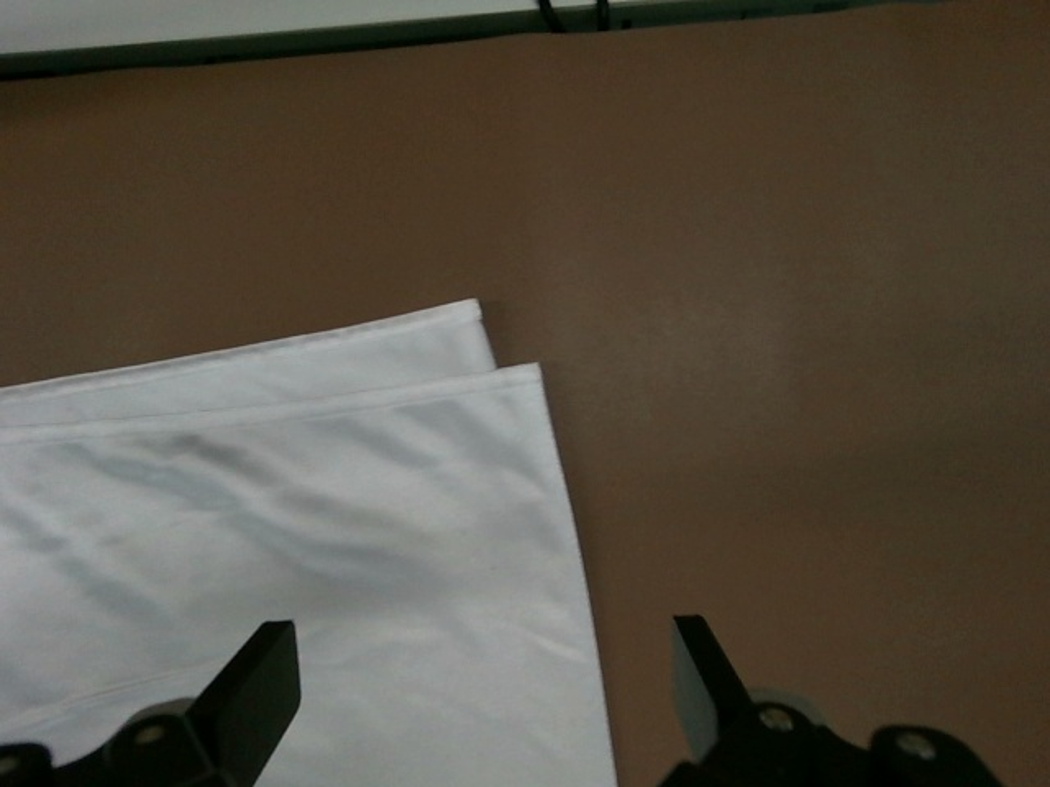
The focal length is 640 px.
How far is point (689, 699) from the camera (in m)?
0.131
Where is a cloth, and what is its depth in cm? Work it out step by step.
Pixel: (438, 343)
Edge pixels: (239, 348), (249, 404)
Size in pixels = sqrt((249 - 239)^2 + (404 - 348)^2) = 57 px
True size: about 3.1 cm
Distance = focal length * true size / size in pixels = 640 * 3.1 / 57 = 34.8 cm
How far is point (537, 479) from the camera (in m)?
0.344
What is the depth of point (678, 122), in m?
0.350
